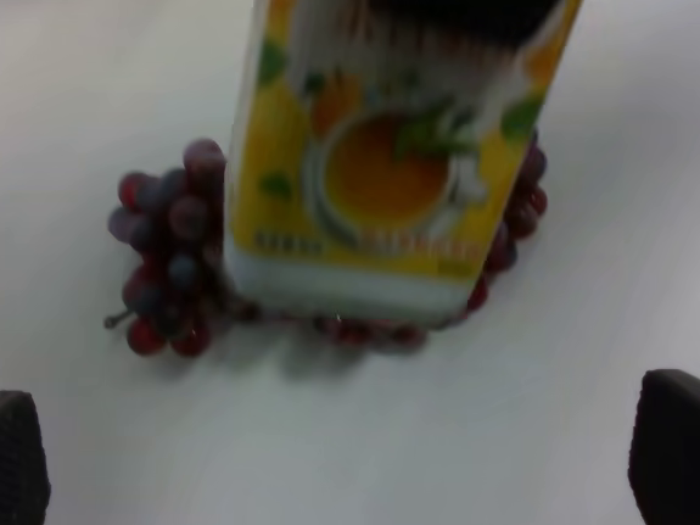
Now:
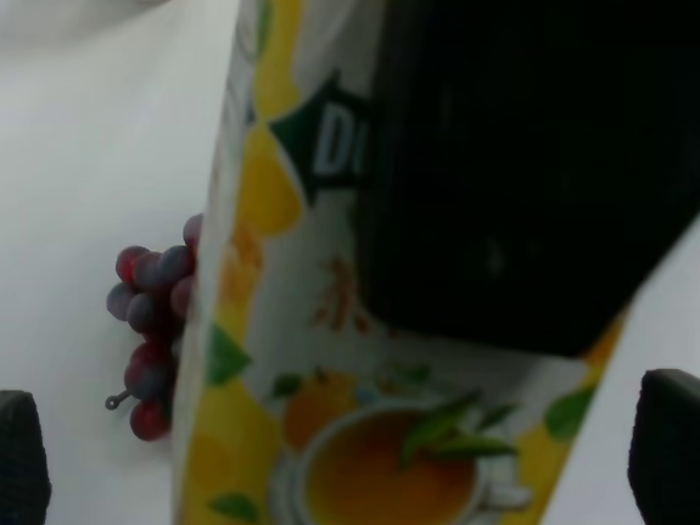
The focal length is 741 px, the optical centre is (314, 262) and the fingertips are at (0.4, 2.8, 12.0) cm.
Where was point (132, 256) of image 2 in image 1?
[132, 180]
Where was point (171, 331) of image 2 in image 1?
[168, 252]
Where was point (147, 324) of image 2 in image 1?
[147, 243]
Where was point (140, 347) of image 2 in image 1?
[138, 266]
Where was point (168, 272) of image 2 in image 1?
[167, 192]
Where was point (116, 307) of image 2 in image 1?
[116, 228]
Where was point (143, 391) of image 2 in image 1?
[140, 306]
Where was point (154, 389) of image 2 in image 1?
[150, 303]
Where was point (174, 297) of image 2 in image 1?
[172, 217]
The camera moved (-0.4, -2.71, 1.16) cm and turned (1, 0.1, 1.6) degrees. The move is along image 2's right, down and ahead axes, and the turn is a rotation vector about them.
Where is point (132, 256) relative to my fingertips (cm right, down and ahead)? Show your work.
Same point in image 1: (132, 180)
Lens distortion: small
Corrected for the turn = (132, 180) rotated by (-1, -0.1, -1.6) degrees = (129, 198)
Disparity in y = 198 - 256 = -58 px
Pixels from centre = 198 - 262 = -64 px
Depth = (focal length · move down - pixels from centre · move ahead) / disparity = (741 · (-2.71) - (-64) · 1.16) / (-58) = (-2008.11 - (-74.24)) / (-58) = -1933.87 / (-58) = 33.3 cm
Right of the camera = (x - centre x) · depth / focal length = (132 - 314) · 33.3 / 741 = -8.2 cm
Down from the camera = (y - centre y) · depth / focal length = (256 - 262) · 33.3 / 741 = -0.3 cm
Offset = (right, down, depth) - fingertips = (-8.2, -0.3, 33.3) - (0.4, 2.8, 12.0) = (-8.6, -3.1, 21.3) cm
Would closing now pinch that exact spot? no
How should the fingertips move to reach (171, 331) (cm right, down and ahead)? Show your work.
Same point in image 1: (168, 252)
Lens distortion: small
Corrected for the turn = (168, 252) rotated by (-1, -0.1, -1.6) degrees = (167, 269)
Disparity in y = 269 - 331 = -62 px
Pixels from centre = 269 - 262 = 7 px
Depth = (focal length · move down - pixels from centre · move ahead) / disparity = (741 · (-2.71) - 7 · 1.16) / (-62) = (-2008.11 - 8.12) / (-62) = -2016.23 / (-62) = 32.5 cm
Right of the camera = (x - centre x) · depth / focal length = (171 - 314) · 32.5 / 741 = -6.3 cm
Down from the camera = (y - centre y) · depth / focal length = (331 - 262) · 32.5 / 741 = 3.0 cm
Offset = (right, down, depth) - fingertips = (-6.3, 3.0, 32.5) - (0.4, 2.8, 12.0) = (-6.7, 0.2, 20.5) cm
Would closing now pinch that exact spot? no
